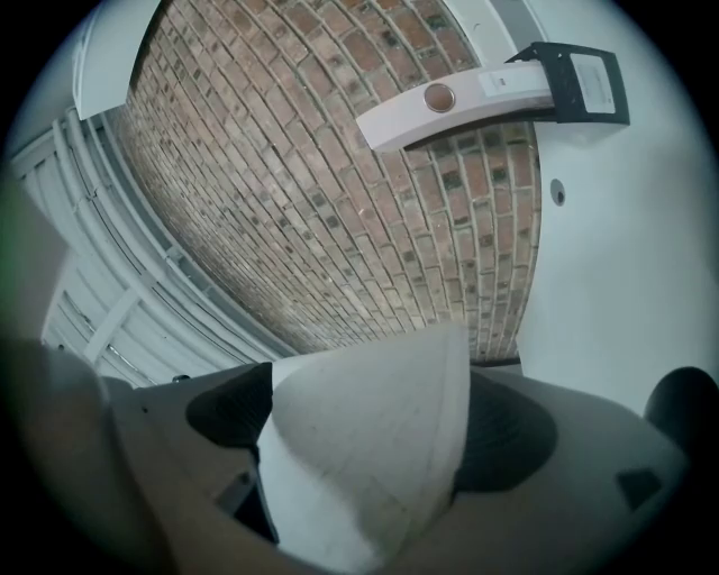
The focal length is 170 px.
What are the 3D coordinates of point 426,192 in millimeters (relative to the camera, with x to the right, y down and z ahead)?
(168, -235, 371)

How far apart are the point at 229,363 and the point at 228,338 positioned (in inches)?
8.68

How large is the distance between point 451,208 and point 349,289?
0.475 metres

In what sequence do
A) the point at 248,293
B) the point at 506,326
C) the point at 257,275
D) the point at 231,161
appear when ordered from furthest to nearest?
1. the point at 248,293
2. the point at 257,275
3. the point at 506,326
4. the point at 231,161

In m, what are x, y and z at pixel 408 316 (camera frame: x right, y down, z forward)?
(0.223, 0.127, 0.734)

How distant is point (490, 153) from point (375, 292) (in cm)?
57.1

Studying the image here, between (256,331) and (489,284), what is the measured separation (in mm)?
1622

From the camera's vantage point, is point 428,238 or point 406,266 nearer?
point 428,238

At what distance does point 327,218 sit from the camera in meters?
0.497

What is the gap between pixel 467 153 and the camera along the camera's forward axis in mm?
277

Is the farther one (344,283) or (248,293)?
(248,293)

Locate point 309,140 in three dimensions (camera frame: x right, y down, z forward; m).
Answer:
(-0.123, -0.369, 0.340)

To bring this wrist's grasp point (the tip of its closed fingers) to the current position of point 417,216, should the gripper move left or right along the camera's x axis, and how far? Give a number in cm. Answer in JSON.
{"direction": "right", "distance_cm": 16.5}

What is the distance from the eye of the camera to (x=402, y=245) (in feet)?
1.631

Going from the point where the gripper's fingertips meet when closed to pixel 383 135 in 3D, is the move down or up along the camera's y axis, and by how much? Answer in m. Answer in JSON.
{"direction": "up", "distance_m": 0.207}

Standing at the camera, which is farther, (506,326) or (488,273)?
(506,326)

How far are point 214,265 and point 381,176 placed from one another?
1132 mm

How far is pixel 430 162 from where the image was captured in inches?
12.50

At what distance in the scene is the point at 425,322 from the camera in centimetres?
74.0

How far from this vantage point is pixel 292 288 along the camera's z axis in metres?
0.817

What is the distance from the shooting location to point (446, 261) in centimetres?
49.1

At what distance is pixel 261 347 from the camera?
127.0cm

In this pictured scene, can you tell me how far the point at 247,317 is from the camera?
1321 millimetres

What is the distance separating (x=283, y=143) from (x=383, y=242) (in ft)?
1.323

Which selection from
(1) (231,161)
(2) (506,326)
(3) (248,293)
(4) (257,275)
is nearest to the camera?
(1) (231,161)

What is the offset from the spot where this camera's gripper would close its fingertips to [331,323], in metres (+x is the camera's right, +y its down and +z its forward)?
(-0.147, 0.160, 0.869)

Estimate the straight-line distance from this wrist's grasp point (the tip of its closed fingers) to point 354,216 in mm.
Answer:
447
